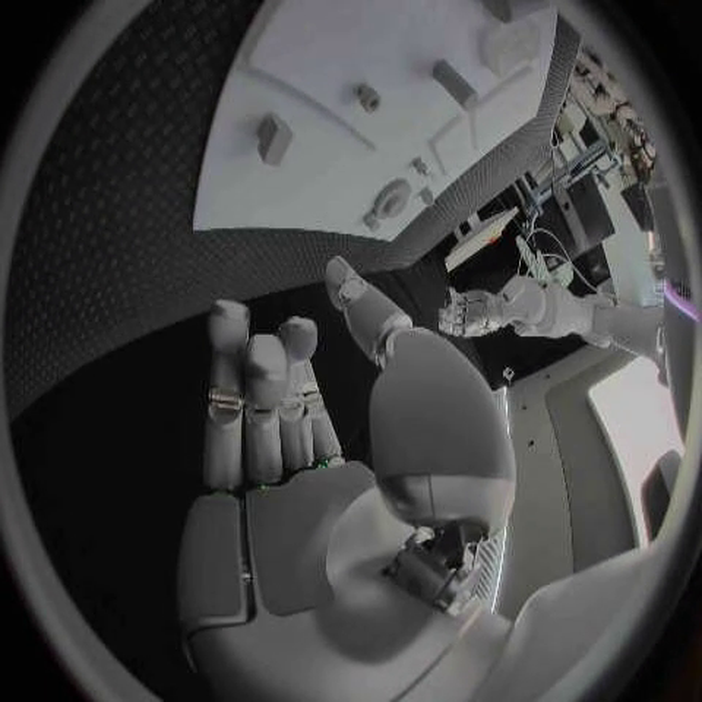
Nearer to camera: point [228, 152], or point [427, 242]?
point [228, 152]

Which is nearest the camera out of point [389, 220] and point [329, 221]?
point [329, 221]

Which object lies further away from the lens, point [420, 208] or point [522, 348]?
point [522, 348]

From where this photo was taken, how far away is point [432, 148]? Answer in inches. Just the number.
7.4

